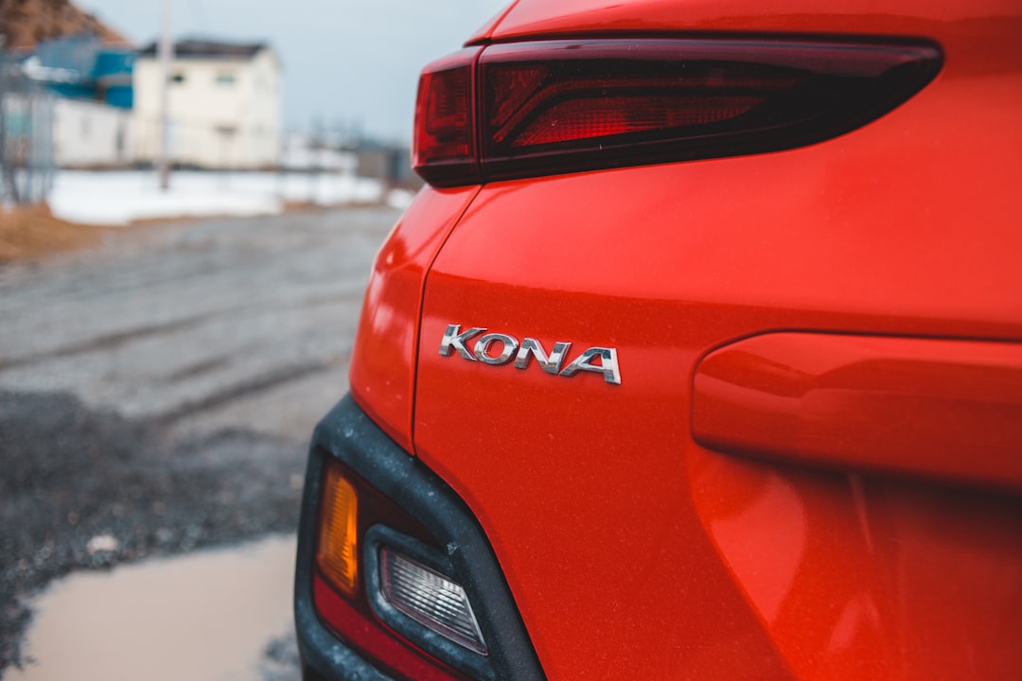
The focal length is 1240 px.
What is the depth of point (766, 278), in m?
0.859
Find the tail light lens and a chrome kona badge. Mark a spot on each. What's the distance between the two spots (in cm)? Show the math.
Tail light lens: at (647, 100), depth: about 94.9 cm
Chrome kona badge: at (528, 352), depth: about 95.0 cm
Gap in the image plane: about 21.4 cm
Depth gap = 95.0 - 94.9 = 0.1 cm
Straight-line distance = sqrt(gap in the image plane^2 + depth gap^2) = sqrt(21.4^2 + 0.1^2) = 21.4 cm
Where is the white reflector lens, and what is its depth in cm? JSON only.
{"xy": [430, 600], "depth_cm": 105.6}
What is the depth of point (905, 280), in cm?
81.7
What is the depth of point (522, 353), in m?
0.953
